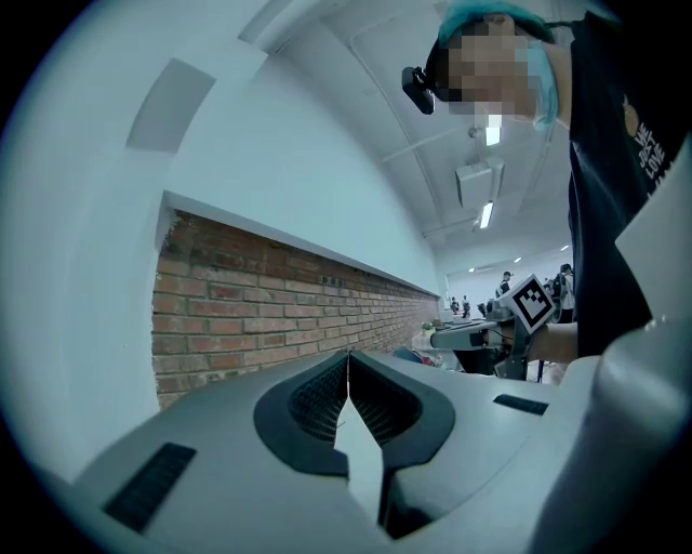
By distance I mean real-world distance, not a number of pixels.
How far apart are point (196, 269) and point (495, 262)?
576.6cm

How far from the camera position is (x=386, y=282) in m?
1.62

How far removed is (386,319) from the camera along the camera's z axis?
1.46 m

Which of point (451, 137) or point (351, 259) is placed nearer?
point (351, 259)

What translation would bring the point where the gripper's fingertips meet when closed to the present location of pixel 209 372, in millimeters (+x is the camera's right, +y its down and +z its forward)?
(-447, 266, 271)

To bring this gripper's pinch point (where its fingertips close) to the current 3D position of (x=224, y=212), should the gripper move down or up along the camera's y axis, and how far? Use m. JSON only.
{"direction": "up", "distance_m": 0.237}

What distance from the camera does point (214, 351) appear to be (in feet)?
1.37

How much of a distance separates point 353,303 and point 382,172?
183.3cm

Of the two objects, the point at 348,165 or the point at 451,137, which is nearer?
the point at 348,165

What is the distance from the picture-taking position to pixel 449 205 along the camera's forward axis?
127.13 inches

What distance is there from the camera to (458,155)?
6.559 feet

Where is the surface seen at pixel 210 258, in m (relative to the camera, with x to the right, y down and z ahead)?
(-0.476, -0.051, 0.472)

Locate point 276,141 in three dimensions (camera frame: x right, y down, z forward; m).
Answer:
(-0.327, -0.608, 0.601)

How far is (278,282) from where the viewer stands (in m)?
0.68

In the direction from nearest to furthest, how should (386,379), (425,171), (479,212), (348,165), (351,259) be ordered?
1. (386,379)
2. (351,259)
3. (348,165)
4. (425,171)
5. (479,212)

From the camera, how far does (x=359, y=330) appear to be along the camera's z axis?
108.4cm

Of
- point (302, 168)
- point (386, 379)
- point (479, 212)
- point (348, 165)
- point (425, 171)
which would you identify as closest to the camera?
point (386, 379)

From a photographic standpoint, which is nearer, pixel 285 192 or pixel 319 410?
pixel 319 410

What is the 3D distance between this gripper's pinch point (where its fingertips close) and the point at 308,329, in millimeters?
708

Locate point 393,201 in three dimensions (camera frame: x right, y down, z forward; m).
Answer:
(0.603, -0.932, 2.007)

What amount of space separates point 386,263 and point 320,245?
2.456 ft

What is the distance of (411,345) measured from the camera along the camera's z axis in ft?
6.25

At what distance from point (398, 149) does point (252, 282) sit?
248.6 centimetres

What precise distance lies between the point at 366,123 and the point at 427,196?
1.88 meters

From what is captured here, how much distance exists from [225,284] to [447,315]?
3.95 meters

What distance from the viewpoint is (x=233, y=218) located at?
0.45 m

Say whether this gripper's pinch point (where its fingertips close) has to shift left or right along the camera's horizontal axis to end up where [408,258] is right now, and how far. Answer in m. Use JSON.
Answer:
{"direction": "right", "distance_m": 0.761}
